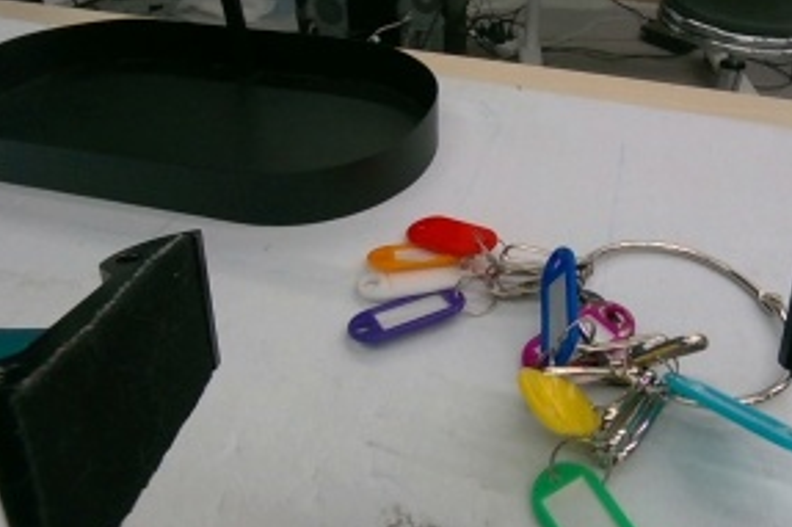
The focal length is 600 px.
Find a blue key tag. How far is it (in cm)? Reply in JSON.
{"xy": [407, 315], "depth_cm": 23.4}
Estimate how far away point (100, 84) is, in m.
0.399
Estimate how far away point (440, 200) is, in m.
0.297
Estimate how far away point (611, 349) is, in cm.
21.0
